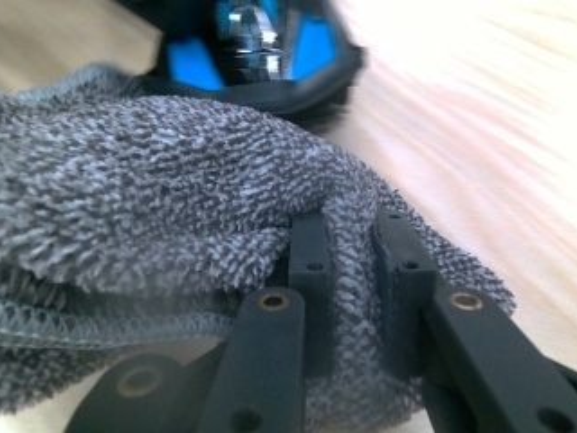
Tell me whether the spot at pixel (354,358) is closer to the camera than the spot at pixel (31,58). Yes.
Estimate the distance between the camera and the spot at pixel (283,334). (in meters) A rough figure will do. 0.06 m.
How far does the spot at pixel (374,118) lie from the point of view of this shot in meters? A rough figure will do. 0.15 m.
